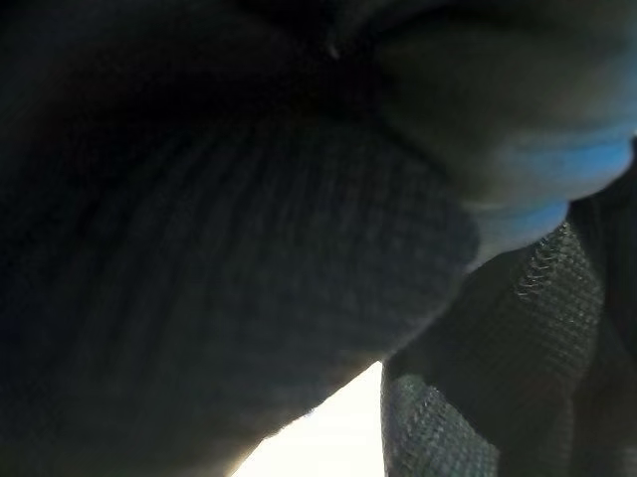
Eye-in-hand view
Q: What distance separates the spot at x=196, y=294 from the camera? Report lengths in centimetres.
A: The spot at x=196, y=294 sits 8.1 centimetres from the camera.
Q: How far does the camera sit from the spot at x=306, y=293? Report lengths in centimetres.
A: Along the camera's viewing axis, the spot at x=306, y=293 is 6.2 centimetres out.
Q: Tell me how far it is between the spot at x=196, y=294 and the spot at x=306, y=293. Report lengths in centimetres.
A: Between the spot at x=196, y=294 and the spot at x=306, y=293, the distance is 3.6 centimetres.
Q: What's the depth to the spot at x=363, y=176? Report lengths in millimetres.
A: In this image, the depth of the spot at x=363, y=176 is roughly 66 millimetres.
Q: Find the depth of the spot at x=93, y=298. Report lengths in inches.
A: The spot at x=93, y=298 is at a depth of 3.1 inches.
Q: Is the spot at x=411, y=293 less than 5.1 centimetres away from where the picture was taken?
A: nope
